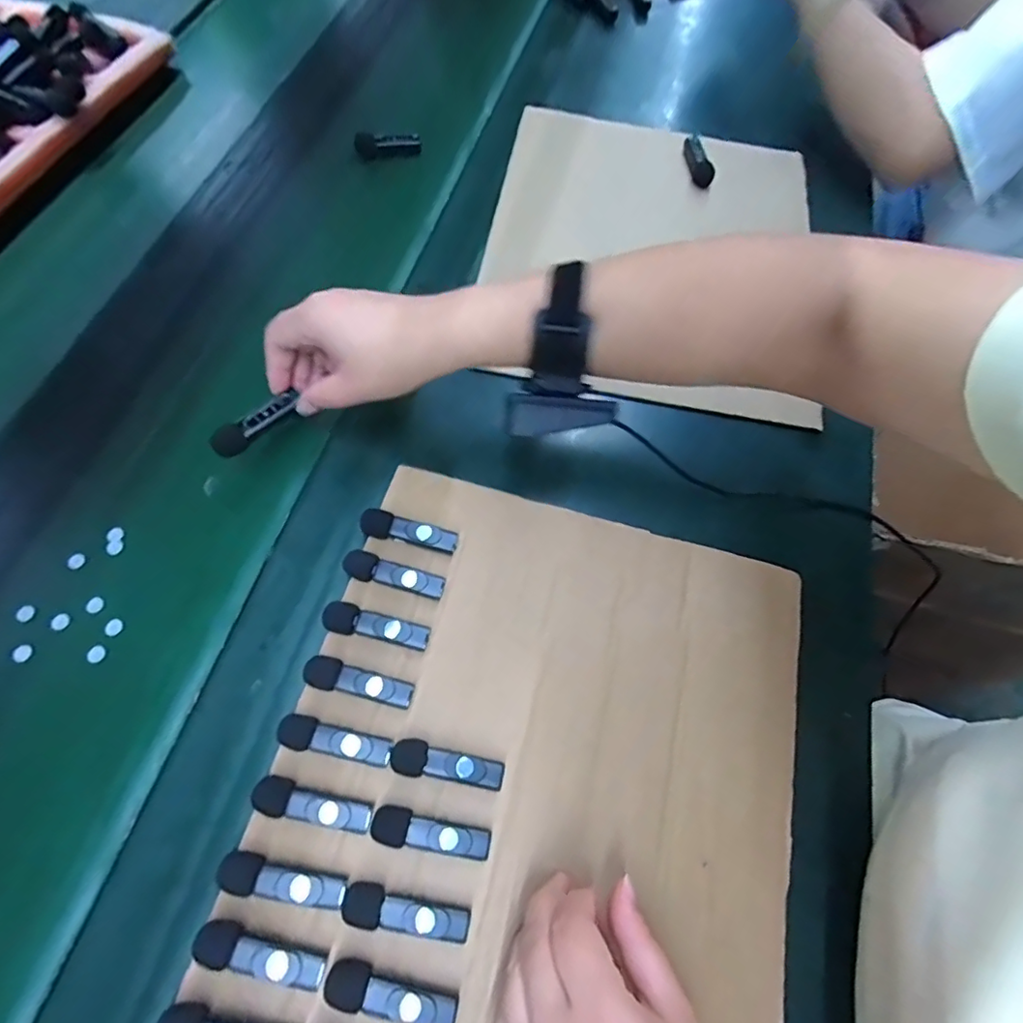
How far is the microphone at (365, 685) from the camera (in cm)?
32.8
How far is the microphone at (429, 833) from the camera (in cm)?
30.2
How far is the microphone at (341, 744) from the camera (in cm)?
31.5
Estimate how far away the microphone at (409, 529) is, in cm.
37.1
